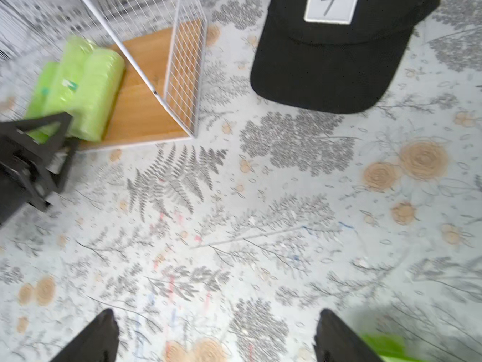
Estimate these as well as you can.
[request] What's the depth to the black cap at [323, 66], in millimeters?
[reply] ~273 mm.
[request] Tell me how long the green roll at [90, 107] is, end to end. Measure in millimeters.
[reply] ~140 mm.
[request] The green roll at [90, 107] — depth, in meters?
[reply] ~0.36 m.
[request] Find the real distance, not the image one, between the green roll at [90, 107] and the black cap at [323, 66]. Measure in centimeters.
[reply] ~32 cm.
